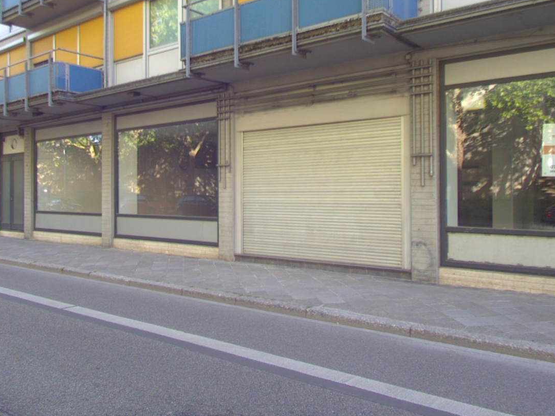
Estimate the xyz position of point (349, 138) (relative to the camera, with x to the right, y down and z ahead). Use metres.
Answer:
(1.22, -1.17, 9.08)

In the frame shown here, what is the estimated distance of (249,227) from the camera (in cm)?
1029

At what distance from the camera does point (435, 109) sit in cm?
814

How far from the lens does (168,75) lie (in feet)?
32.8

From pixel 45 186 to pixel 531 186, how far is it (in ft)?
45.6

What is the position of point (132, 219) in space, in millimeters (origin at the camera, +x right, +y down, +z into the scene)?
(-3580, 277, 12331)

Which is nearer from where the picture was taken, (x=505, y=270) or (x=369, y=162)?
(x=505, y=270)

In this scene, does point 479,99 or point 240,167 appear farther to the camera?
point 240,167

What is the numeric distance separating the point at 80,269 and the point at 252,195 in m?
3.75

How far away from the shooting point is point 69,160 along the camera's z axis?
15955mm

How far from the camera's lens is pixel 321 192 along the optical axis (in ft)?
30.8

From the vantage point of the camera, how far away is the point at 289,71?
371 inches

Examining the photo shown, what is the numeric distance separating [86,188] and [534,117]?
43.2ft

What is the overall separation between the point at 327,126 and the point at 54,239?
916 cm

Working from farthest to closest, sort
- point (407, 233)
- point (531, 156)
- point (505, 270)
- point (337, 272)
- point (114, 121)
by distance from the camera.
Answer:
point (531, 156) → point (114, 121) → point (337, 272) → point (407, 233) → point (505, 270)

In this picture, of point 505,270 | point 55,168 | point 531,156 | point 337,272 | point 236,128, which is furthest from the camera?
point 55,168

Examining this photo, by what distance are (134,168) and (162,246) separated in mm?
2631

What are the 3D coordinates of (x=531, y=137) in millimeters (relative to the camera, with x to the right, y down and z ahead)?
(6641, -1850, 14564)

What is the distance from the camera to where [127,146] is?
13.0 m

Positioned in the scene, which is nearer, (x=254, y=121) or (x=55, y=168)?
(x=254, y=121)

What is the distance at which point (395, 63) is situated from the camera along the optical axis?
8.46 m

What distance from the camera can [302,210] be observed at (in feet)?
31.5

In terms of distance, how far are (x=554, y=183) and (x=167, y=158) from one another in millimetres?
13823
